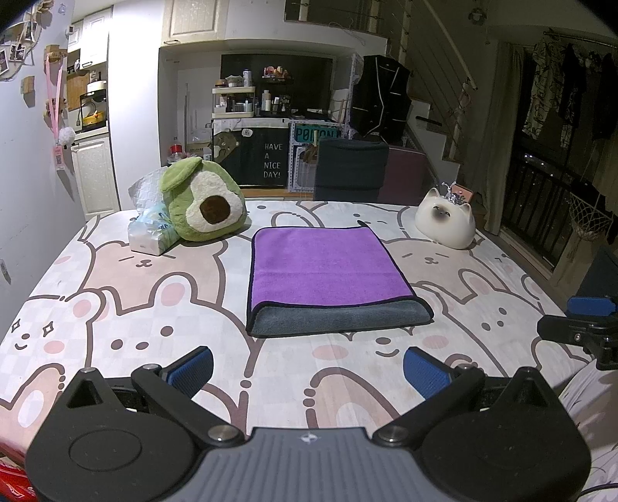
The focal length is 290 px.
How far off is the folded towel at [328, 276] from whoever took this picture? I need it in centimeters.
approximately 51.5 cm

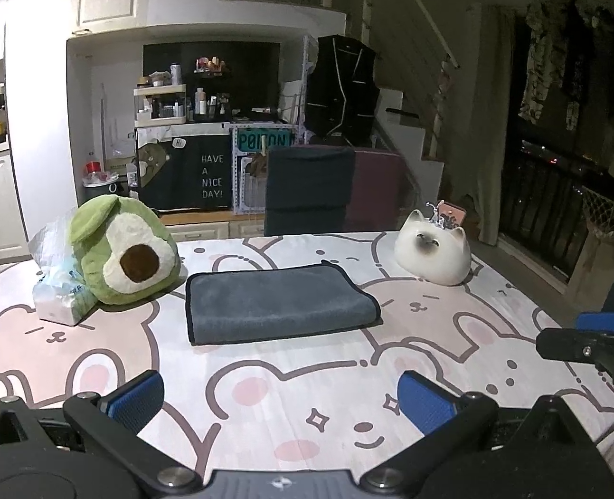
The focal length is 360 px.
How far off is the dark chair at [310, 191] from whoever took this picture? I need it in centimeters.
approximately 143.6 cm

